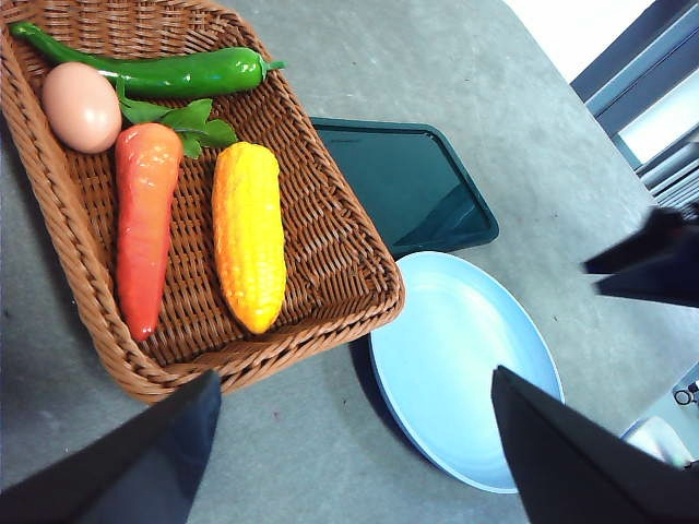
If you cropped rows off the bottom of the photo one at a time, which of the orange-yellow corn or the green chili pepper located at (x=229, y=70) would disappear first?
the orange-yellow corn

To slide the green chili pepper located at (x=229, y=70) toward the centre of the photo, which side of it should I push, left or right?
left

